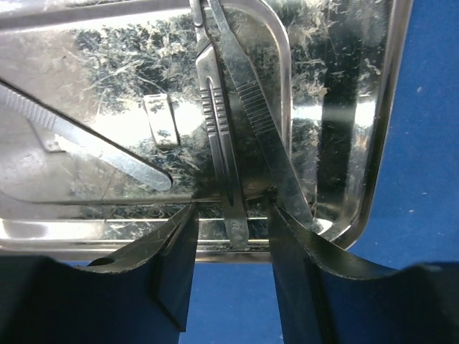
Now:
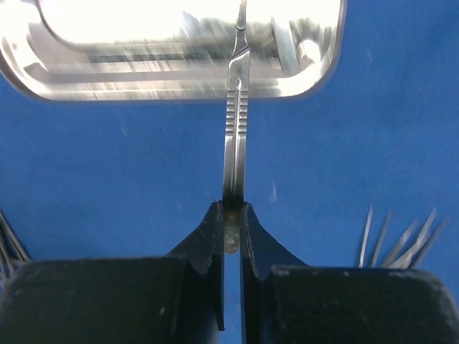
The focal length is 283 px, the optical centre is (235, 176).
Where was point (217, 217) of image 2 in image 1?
on the gripper
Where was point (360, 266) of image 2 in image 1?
on the gripper
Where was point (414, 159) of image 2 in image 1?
out of view
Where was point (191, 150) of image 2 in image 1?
hidden
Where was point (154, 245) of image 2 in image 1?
out of view
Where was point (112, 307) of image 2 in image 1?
on the gripper
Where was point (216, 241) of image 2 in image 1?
on the gripper
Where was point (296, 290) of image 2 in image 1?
on the gripper
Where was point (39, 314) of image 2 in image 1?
on the gripper
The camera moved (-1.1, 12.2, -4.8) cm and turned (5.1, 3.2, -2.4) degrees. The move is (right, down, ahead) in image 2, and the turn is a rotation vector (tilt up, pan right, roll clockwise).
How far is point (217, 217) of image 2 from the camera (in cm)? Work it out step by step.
Same point in image 1: it moves with the camera, so can't triangulate
Depth ~ 11.8 cm
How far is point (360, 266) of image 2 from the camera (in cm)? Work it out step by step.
Same point in image 1: it moves with the camera, so can't triangulate
Depth ~ 3.3 cm
